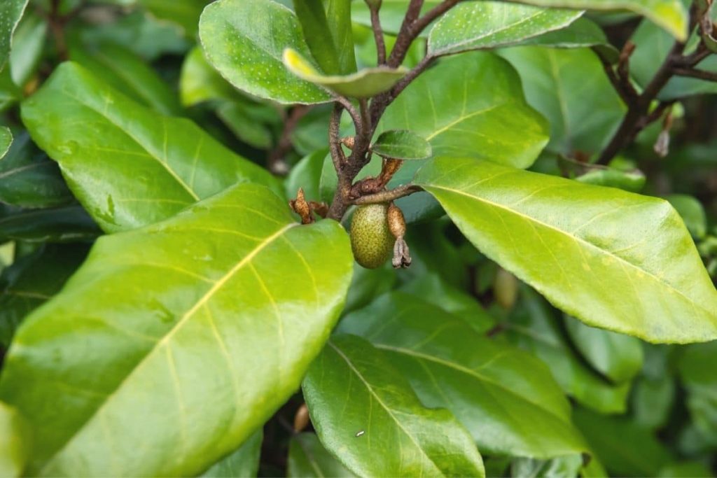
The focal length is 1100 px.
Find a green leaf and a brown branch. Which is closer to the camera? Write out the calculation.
Green leaf: at (127, 152), depth ≈ 30.3 cm
Brown branch: at (388, 195), depth ≈ 26.7 cm
Compare the depths: 26.7 < 30.3
Answer: brown branch
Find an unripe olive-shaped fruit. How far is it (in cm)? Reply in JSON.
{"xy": [371, 236], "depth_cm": 26.9}
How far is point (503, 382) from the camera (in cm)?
33.0
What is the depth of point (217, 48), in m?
0.260
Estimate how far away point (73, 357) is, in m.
0.217
